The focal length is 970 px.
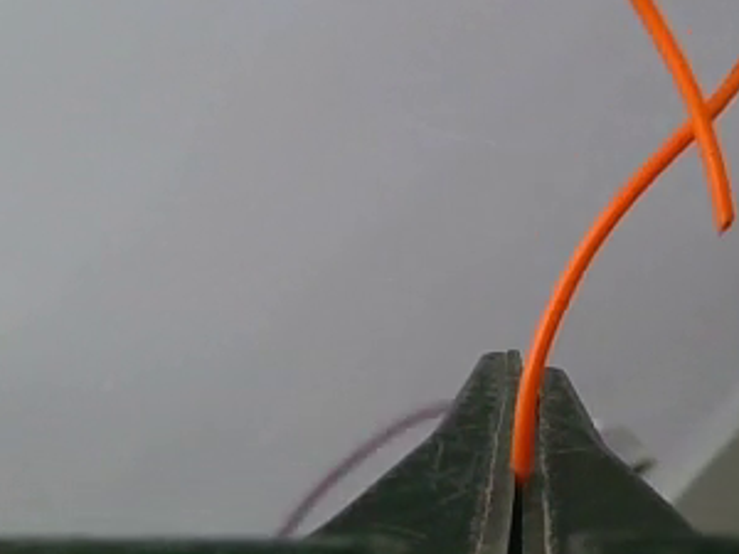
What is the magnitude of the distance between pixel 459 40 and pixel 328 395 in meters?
0.299

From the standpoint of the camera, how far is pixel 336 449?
813 mm

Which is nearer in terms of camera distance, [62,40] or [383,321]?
[62,40]

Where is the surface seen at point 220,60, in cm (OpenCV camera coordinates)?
(-10.1, -15.1, 69.7)

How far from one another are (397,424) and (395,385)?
3.7 cm

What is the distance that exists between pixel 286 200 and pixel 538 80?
0.711 ft

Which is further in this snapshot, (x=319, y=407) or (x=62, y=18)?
(x=319, y=407)

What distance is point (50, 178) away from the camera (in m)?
0.698

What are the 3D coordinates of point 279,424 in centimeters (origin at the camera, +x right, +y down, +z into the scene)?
(-6.8, 11.8, 79.5)

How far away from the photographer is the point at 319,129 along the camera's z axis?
72.7cm

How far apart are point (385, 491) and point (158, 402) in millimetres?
692

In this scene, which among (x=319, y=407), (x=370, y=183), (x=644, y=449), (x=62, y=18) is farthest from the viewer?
(x=644, y=449)

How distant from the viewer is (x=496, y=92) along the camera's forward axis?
748mm

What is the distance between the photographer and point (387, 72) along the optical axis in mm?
725

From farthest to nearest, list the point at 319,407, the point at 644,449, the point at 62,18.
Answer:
1. the point at 644,449
2. the point at 319,407
3. the point at 62,18

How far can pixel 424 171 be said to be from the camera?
75.5cm

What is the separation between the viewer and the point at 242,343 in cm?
76.6

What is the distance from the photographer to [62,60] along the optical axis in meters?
0.676

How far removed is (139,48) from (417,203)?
228mm

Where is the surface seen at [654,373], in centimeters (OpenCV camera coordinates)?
(26.3, 8.9, 86.5)

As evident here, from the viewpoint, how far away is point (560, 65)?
75.3cm
